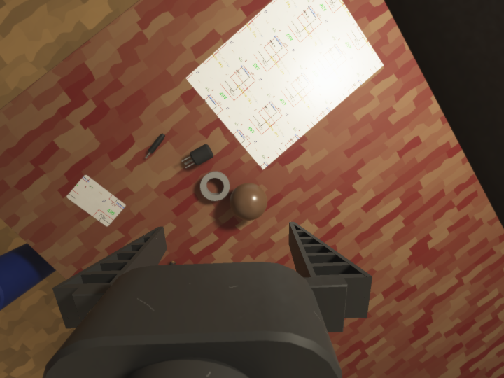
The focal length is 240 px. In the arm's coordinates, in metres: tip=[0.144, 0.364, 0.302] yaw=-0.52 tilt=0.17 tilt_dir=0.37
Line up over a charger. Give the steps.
Charger: pixel (199, 155)
Where the gripper would land: (225, 180)
Offset right in the image ~ -0.042 m
Offset up in the image ~ 0.045 m
Image right, in the arm's axes = (cos(yaw), sin(yaw)) = (cos(-0.52), sin(-0.52)) = (0.868, -0.497)
Image up, in the arm's axes = (-sin(yaw), cos(yaw)) = (0.497, 0.868)
Move = offset right * image right + offset up * image up = -0.042 * (0.868, -0.497) + 0.045 * (0.497, 0.868) = (-0.014, 0.060) m
New position = tip + move = (0.144, 0.364) + (-0.014, 0.060) = (0.130, 0.424) m
Length of the move = sqrt((-0.014)**2 + 0.060**2) = 0.062 m
Lined up to begin with (within 0.02 m)? 0.062 >= 0.02, so no
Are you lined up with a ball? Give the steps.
Ball: pixel (248, 201)
Where the gripper would land: (225, 180)
Offset right in the image ~ 0.035 m
Offset up in the image ~ -0.032 m
Image right, in the arm's axes = (cos(yaw), sin(yaw)) = (cos(-0.52), sin(-0.52)) = (0.868, -0.497)
Image up, in the arm's axes = (-sin(yaw), cos(yaw)) = (0.497, 0.868)
Move = offset right * image right + offset up * image up = 0.035 * (0.868, -0.497) + (-0.032) * (0.497, 0.868) = (0.014, -0.045) m
New position = tip + move = (0.144, 0.364) + (0.014, -0.045) = (0.158, 0.319) m
Length of the move = sqrt(0.014**2 + (-0.045)**2) = 0.047 m
Lined up (within 0.02 m)? 0.047 >= 0.02, so no
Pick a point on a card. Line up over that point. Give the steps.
Card: pixel (96, 200)
Where the gripper would land: (225, 180)
Offset right in the image ~ -0.234 m
Offset up in the image ~ -0.028 m
Image right, in the arm's axes = (cos(yaw), sin(yaw)) = (cos(-0.52), sin(-0.52)) = (0.868, -0.497)
Image up, in the arm's axes = (-sin(yaw), cos(yaw)) = (0.497, 0.868)
Move = offset right * image right + offset up * image up = -0.234 * (0.868, -0.497) + (-0.028) * (0.497, 0.868) = (-0.217, 0.092) m
New position = tip + move = (0.144, 0.364) + (-0.217, 0.092) = (-0.073, 0.456) m
Length of the move = sqrt((-0.217)**2 + 0.092**2) = 0.236 m
Lined up to begin with (within 0.02 m)? 0.236 >= 0.02, so no
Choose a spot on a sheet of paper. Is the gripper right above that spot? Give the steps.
Sheet of paper: pixel (285, 73)
Where the gripper would land: (225, 180)
Offset right in the image ~ 0.116 m
Offset up in the image ~ 0.186 m
Image right, in the arm's axes = (cos(yaw), sin(yaw)) = (cos(-0.52), sin(-0.52)) = (0.868, -0.497)
Image up, in the arm's axes = (-sin(yaw), cos(yaw)) = (0.497, 0.868)
Move = offset right * image right + offset up * image up = 0.116 * (0.868, -0.497) + 0.186 * (0.497, 0.868) = (0.193, 0.104) m
New position = tip + move = (0.144, 0.364) + (0.193, 0.104) = (0.337, 0.468) m
Length of the move = sqrt(0.193**2 + 0.104**2) = 0.219 m
Lined up (within 0.02 m)? 0.219 >= 0.02, so no
